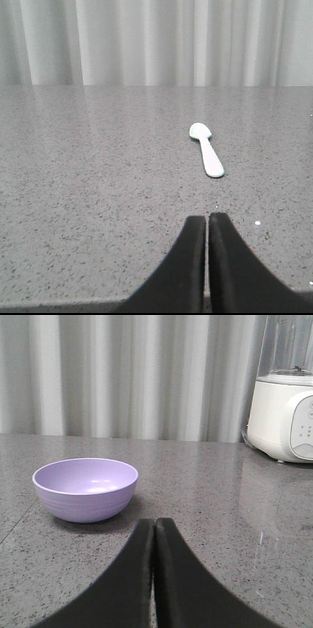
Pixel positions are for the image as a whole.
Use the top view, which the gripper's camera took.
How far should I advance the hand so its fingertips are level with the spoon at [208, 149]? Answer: 12.7 inches or so.
